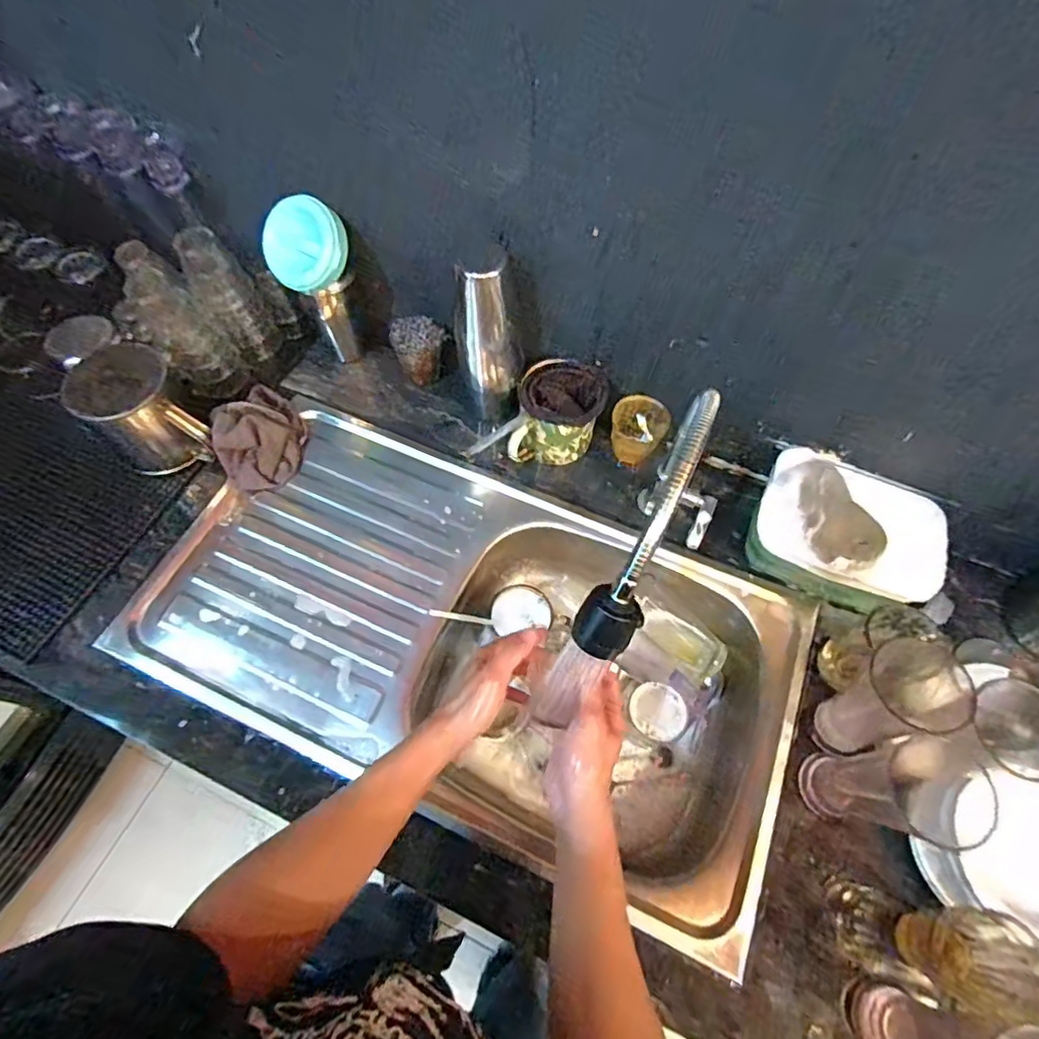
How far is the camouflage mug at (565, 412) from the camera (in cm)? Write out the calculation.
Endpoints: (569, 358), (548, 466)
Actual size ≈ 14.2 cm
Size in the image = √((569 - 548)² + (466 - 358)²) = 110 px
Focal length ≈ 570 px
Depth = focal length · actual size / size in the image = 570 · 14.2 / 110 = 73.6 cm
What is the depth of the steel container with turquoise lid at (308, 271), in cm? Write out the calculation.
Endpoints: (320, 200), (338, 359)
Actual size ≈ 21.2 cm
Size in the image = √((338 - 320)² + (359 - 200)²) = 160 px
Depth = focal length · actual size / size in the image = 570 · 21.2 / 160 = 75.5 cm
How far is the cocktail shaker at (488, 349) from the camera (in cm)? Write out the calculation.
Endpoints: (476, 256), (499, 424)
Actual size ≈ 21.2 cm
Size in the image = √((499 - 476)² + (424 - 256)²) = 170 px
Depth = focal length · actual size / size in the image = 570 · 21.2 / 170 = 71.1 cm
